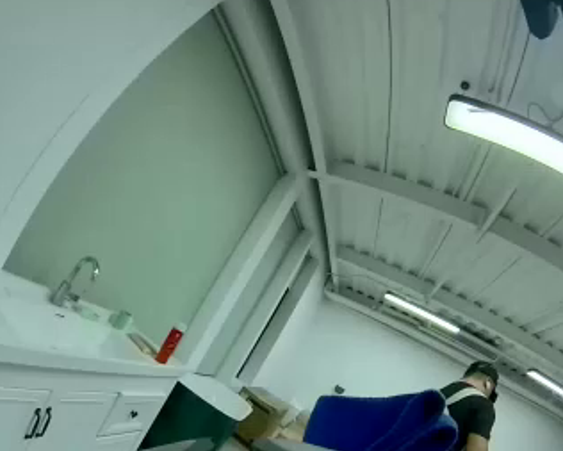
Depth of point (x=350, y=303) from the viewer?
Approximately 188.5 in.
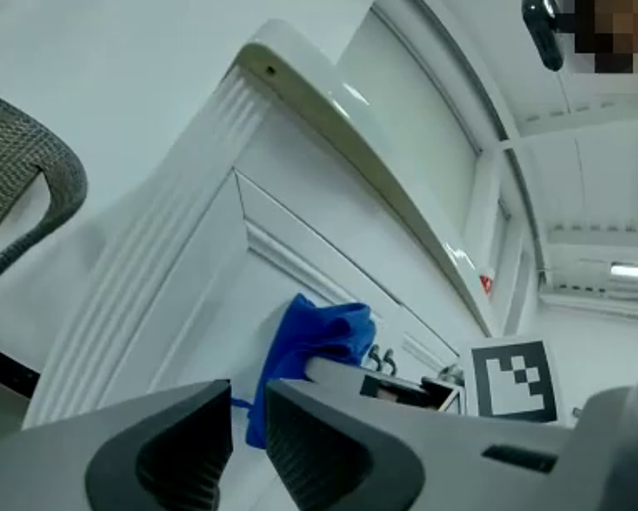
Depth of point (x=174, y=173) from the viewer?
Approximately 6.7 in.
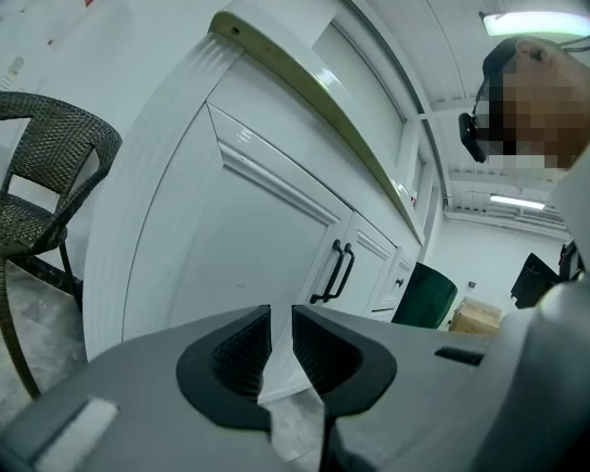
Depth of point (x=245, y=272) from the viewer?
Approximately 8.2 in.
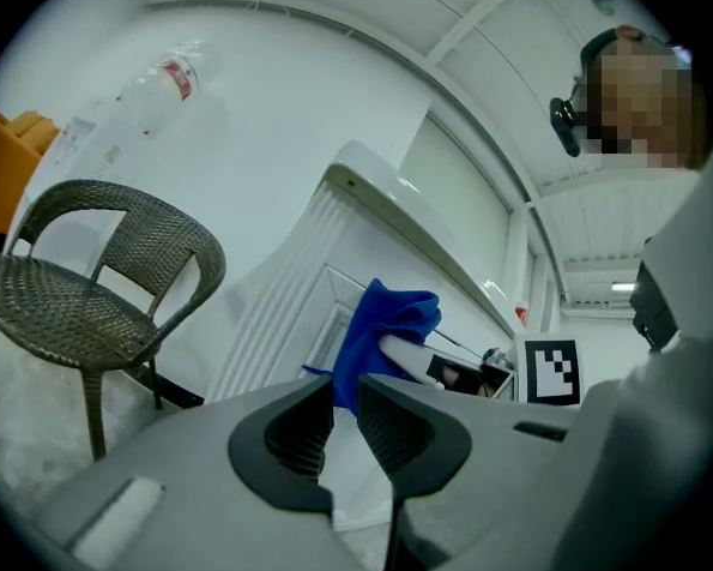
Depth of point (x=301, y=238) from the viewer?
Approximately 7.5 in.
